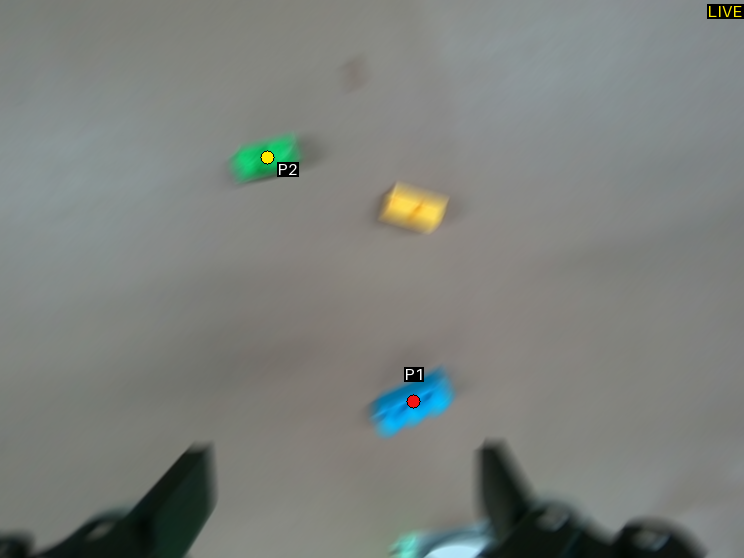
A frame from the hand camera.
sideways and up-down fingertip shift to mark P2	10.4 cm left, 16.8 cm up
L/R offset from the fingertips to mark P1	5.7 cm right
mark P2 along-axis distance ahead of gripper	32.5 cm
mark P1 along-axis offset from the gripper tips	39.0 cm
